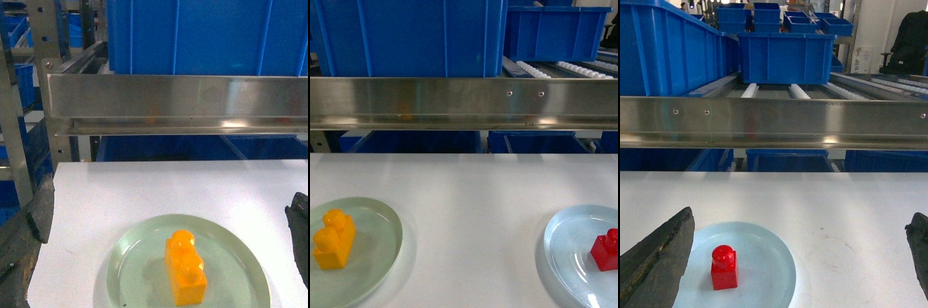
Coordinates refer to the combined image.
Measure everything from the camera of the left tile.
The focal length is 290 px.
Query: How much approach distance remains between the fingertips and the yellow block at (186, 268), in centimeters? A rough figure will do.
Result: 12 centimeters
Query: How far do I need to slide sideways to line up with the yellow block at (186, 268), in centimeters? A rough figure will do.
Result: 4 centimeters right
